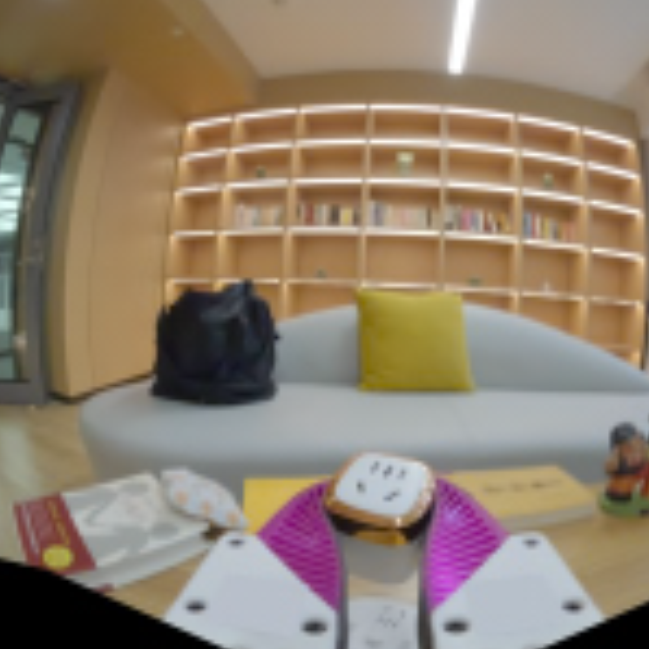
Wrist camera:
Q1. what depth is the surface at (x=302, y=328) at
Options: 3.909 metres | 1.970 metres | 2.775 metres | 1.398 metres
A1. 1.398 metres

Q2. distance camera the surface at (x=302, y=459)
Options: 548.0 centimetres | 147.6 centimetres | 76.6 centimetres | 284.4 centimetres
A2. 76.6 centimetres

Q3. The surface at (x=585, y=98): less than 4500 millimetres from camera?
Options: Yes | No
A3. Yes

